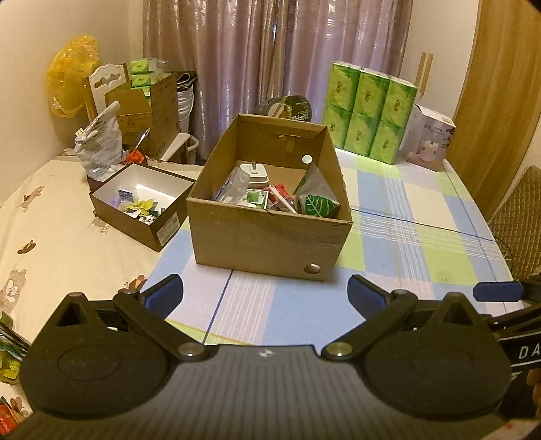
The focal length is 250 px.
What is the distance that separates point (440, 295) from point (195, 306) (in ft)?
1.31

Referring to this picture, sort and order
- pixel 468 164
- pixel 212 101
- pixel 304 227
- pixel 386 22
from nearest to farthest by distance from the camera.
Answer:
1. pixel 304 227
2. pixel 468 164
3. pixel 386 22
4. pixel 212 101

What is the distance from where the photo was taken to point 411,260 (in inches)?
16.07

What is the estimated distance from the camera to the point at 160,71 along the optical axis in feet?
3.75

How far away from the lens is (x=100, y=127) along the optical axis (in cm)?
82.0

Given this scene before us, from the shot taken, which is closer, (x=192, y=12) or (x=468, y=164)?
(x=468, y=164)

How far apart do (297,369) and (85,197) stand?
3.575 ft

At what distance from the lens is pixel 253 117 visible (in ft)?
1.70

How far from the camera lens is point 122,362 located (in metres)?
0.05

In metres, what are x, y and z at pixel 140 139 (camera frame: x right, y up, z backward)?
(-0.579, 0.348, -1.021)

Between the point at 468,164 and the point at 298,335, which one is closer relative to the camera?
the point at 298,335

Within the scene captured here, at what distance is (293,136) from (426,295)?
0.42m

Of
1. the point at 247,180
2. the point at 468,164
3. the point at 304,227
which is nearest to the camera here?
the point at 304,227

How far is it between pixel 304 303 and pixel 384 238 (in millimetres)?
223

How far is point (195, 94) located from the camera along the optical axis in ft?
4.98

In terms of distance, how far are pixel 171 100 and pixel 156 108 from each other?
20.8cm

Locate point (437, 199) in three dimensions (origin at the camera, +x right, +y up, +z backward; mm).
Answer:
(459, 44, -567)

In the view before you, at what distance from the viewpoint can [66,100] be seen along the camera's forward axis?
0.89m

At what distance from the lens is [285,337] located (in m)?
0.29

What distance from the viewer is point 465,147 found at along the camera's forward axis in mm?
717

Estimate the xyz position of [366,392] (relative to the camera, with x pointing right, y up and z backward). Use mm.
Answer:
(22, -39, -42)

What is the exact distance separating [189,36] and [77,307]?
1.78 metres

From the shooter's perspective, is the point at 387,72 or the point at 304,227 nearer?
the point at 304,227
